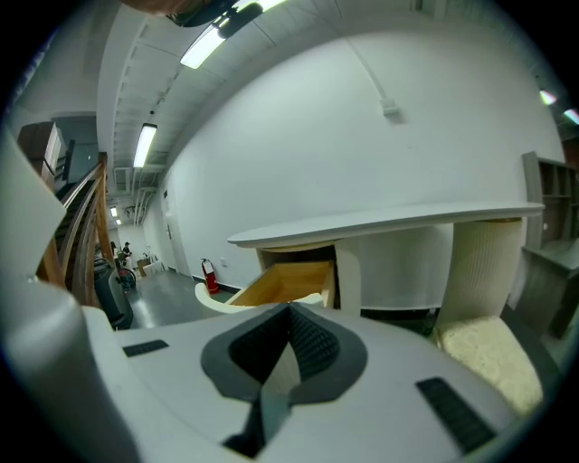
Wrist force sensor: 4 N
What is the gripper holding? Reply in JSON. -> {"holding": null}
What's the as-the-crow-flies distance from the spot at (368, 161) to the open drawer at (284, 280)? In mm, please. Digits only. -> 748
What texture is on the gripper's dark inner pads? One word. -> Textured
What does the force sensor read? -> The wrist force sensor reads 4 N.
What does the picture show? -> A wide-angle view from a gripper camera shows a white desk with an open wooden drawer against a white wall, with a corridor to the left.
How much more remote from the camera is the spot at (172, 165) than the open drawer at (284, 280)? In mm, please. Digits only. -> 1406
